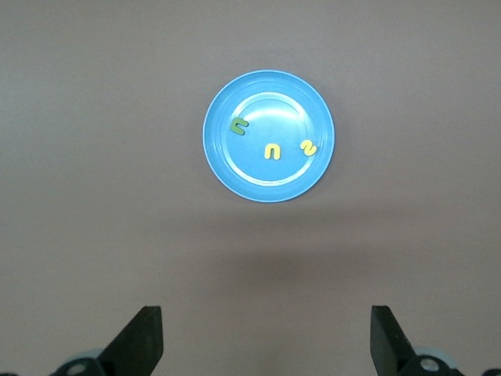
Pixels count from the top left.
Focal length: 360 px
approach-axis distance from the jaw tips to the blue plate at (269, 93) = 392 millimetres
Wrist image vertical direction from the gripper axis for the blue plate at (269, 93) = Up
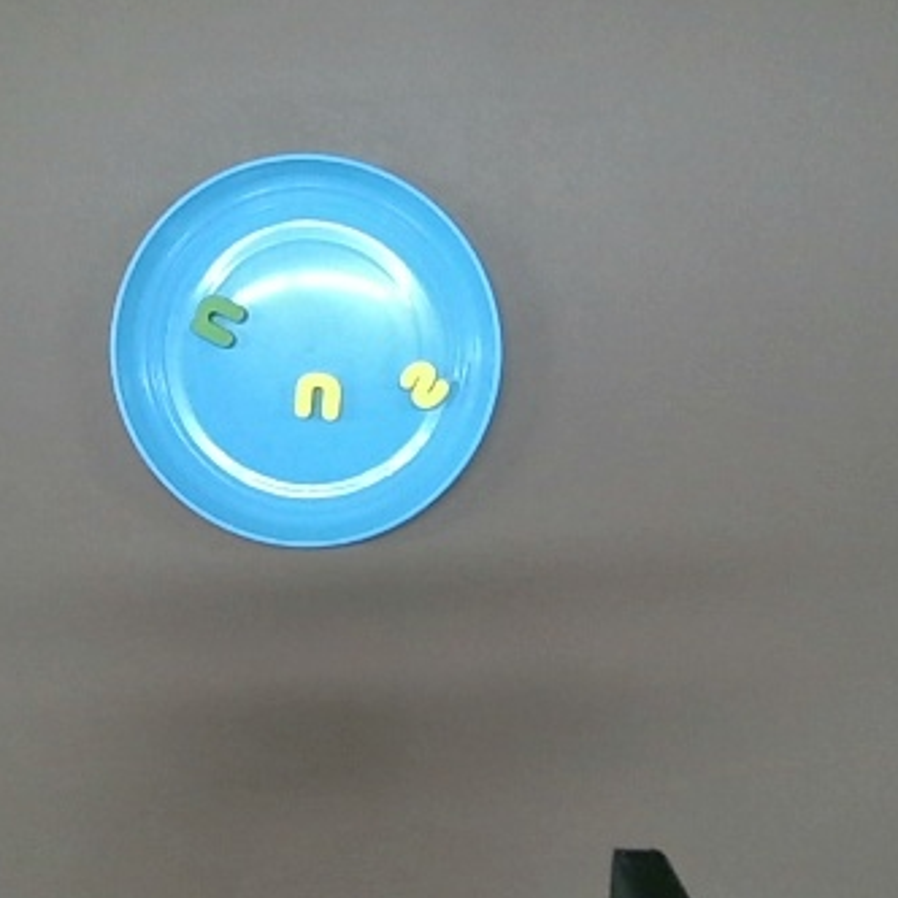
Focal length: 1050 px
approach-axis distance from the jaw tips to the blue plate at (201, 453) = 390 millimetres
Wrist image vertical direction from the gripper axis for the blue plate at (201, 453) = Up
